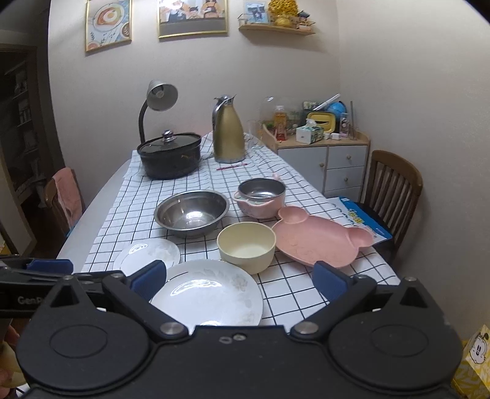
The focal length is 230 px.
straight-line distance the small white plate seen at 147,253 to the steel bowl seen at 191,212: 7.1 in
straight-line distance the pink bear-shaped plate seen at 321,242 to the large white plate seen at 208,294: 10.4 in
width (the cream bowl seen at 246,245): 4.6 in
